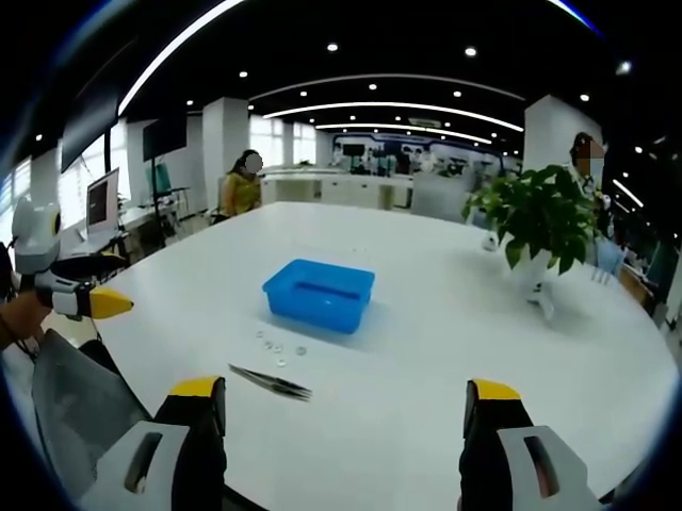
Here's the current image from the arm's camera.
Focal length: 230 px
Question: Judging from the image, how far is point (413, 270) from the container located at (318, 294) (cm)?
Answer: Roughly 25 cm.

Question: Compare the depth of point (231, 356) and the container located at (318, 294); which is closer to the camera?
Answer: Should be point (231, 356).

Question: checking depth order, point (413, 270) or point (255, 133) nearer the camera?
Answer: Point (413, 270) sits closer.

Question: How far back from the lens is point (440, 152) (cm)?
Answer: 460 cm from the camera.

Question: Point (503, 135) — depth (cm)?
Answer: Approximately 364 cm.

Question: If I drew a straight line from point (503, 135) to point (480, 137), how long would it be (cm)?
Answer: approx 65 cm

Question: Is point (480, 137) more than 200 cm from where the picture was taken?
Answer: yes

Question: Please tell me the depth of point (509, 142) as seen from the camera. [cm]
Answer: About 370 cm.

